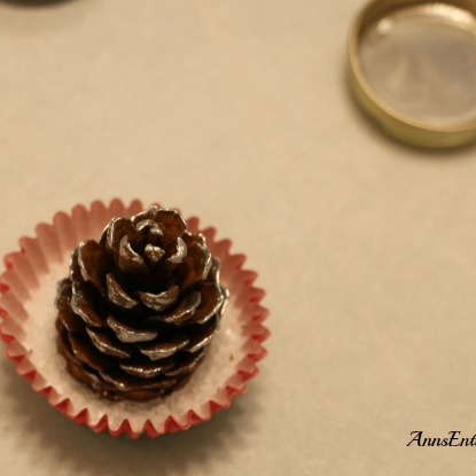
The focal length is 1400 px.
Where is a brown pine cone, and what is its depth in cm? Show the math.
Location: (139, 305)
Edge pixels: (104, 395), (176, 211)
Size in the image = √((176 - 104)² + (395 - 211)²) = 198 px
True size ≈ 3.5 cm
Distance = focal length · true size / size in the image = 1400 · 3.5 / 198 = 24.7 cm
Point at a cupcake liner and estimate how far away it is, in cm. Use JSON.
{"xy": [49, 365], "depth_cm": 25.8}
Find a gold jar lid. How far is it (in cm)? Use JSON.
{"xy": [436, 63], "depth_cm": 31.4}
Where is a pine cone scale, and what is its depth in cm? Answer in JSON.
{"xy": [130, 332], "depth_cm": 24.1}
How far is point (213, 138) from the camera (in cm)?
30.0
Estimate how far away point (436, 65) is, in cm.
31.4
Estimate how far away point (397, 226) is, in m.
0.29
